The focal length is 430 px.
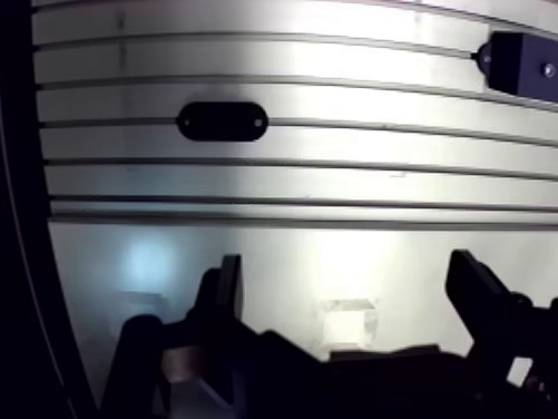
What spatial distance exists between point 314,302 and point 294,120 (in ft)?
0.814

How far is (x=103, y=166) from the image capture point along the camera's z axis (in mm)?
506

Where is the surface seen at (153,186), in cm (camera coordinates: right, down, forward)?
(-15.7, -2.9, 51.8)

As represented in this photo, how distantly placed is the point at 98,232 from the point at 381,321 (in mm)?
415

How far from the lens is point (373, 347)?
61.7 cm

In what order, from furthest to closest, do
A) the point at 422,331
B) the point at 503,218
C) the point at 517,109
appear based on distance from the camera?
the point at 422,331 → the point at 503,218 → the point at 517,109

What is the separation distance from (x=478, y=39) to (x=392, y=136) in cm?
16.9

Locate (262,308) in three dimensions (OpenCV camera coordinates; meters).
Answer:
(-0.023, 0.136, 0.581)

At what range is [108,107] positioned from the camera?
47.8 cm

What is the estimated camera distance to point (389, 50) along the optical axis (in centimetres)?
46.3

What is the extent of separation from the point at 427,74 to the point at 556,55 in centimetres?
16.5

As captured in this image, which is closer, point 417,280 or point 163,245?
point 163,245

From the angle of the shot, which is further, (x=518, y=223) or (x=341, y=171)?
(x=518, y=223)

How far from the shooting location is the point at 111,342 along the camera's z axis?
0.595m

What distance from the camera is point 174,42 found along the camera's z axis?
17.80 inches

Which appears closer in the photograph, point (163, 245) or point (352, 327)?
point (163, 245)

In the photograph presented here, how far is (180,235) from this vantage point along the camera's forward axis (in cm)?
53.1

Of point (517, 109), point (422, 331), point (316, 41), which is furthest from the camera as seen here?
point (422, 331)

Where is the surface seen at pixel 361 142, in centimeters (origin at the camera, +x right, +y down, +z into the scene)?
(9.9, -8.1, 50.6)

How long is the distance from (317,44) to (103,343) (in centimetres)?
52.3

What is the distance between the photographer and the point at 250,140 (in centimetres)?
48.6

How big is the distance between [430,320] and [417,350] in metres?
0.059

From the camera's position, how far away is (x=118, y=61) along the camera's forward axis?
17.98 inches
